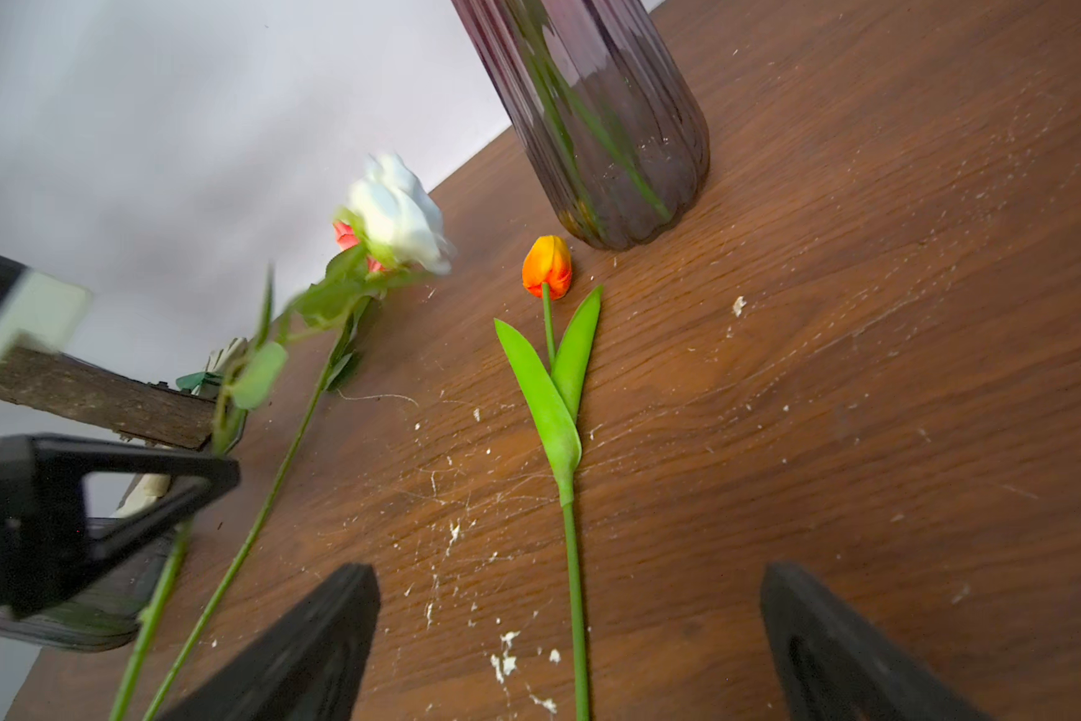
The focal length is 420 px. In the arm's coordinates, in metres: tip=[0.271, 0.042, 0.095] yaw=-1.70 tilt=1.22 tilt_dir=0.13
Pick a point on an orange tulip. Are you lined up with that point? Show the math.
Orange tulip: pixel (548, 268)
Spot straight below the gripper: (702, 637)
Gap right in the image ≈ -0.050 m
Gap up in the image ≈ 0.191 m
Image right, in the arm's axes = (cos(yaw), sin(yaw)) = (cos(-1.70), sin(-1.70)) = (-0.129, -0.992)
Image up, in the arm's axes = (-sin(yaw), cos(yaw)) = (0.992, -0.129)
Move = gap right × image right + gap up × image up = -0.050 × (-0.129, -0.992) + 0.191 × (0.992, -0.129) = (0.196, 0.025) m
New position = tip + move = (0.271, 0.042) + (0.196, 0.025) = (0.467, 0.067) m
Length of the move = √(0.196² + 0.025²) = 0.198 m
Lined up (within 0.02 m)? 0.198 ≥ 0.02, so no
